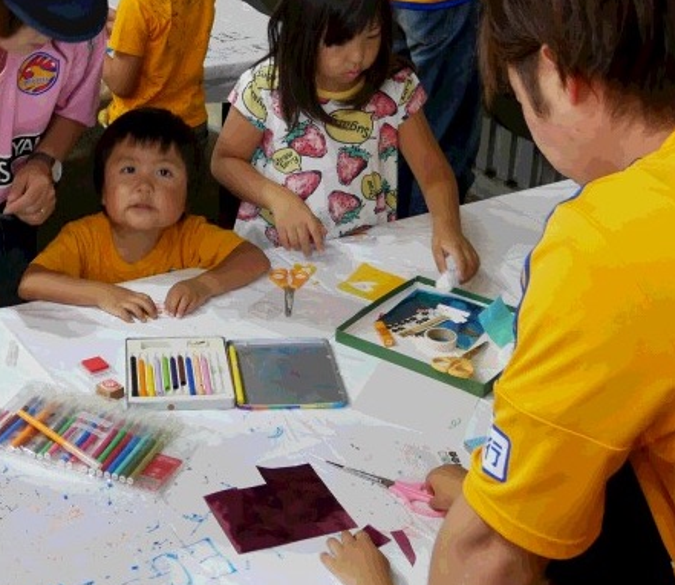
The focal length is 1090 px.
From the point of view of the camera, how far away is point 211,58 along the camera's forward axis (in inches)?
129

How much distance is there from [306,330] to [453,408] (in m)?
0.32

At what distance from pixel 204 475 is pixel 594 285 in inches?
29.8

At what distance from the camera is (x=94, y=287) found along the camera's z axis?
1.86 meters

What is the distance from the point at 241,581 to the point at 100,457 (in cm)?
29

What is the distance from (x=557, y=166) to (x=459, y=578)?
42 cm

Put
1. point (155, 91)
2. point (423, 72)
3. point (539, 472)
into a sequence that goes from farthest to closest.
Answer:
1. point (423, 72)
2. point (155, 91)
3. point (539, 472)

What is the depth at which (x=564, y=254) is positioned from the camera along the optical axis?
2.80 ft

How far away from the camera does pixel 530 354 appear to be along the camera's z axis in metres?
0.87

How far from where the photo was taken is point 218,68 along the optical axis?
322 cm

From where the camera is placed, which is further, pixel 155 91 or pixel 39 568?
pixel 155 91

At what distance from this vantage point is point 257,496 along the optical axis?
1.40 meters

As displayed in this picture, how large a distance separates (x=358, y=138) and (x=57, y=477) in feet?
3.76

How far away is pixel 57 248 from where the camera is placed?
203cm

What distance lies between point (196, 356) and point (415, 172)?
2.82ft

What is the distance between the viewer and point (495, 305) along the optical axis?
1768mm

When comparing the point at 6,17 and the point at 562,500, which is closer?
the point at 562,500

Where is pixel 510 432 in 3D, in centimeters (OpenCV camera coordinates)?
(14, 11, 88)

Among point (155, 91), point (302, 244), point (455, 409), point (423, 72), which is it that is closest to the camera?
point (455, 409)

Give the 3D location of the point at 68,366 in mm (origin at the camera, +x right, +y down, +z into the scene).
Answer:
(-411, 113, 1659)

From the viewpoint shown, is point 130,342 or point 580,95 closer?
point 580,95

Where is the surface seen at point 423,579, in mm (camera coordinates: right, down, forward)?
(102, 341, 1307)

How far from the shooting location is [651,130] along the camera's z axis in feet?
3.38
